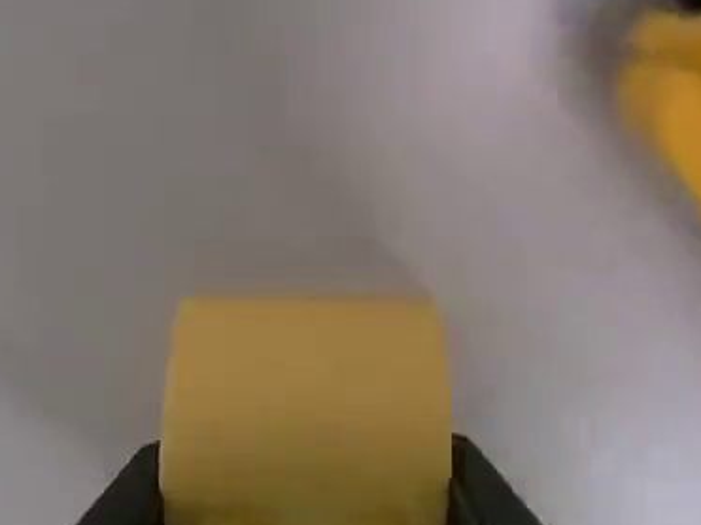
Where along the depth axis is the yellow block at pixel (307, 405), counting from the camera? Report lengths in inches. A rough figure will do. 3 inches
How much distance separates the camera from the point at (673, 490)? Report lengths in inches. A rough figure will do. 4 inches
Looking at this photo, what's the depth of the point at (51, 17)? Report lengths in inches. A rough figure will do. 3 inches
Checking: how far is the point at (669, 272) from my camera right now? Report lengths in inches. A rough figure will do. 4 inches
